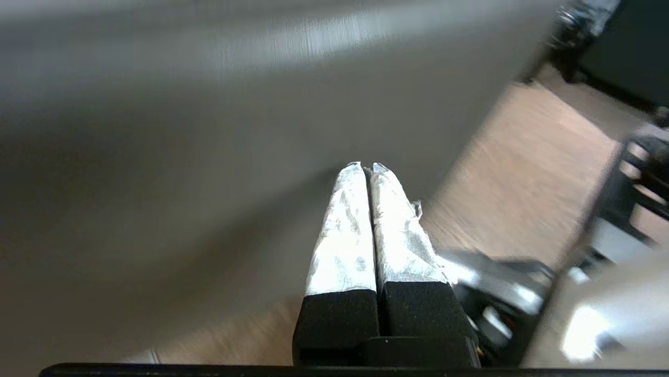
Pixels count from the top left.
please estimate depth for the spot at pixel (x=82, y=139)
Approximately 110 millimeters.
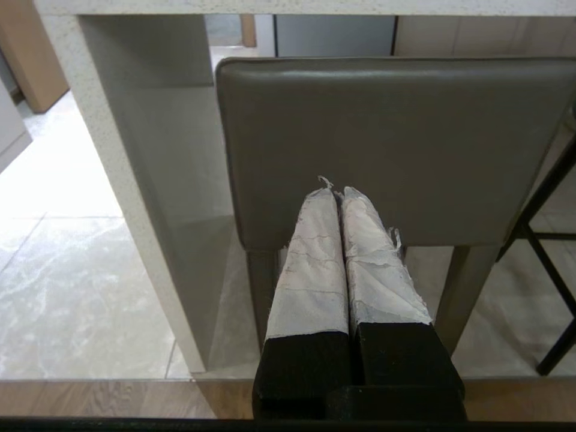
please estimate depth for the spot at pixel (x=340, y=114)
Approximately 412 millimeters.
